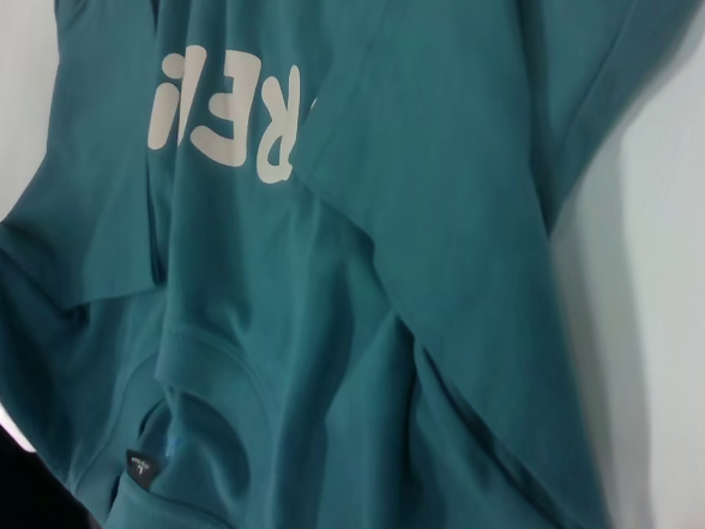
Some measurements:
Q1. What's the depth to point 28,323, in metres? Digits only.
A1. 0.449

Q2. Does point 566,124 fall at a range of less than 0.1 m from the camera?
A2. No

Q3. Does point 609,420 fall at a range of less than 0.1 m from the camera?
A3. No

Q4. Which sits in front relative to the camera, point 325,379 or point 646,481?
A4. point 646,481

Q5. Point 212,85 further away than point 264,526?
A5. Yes

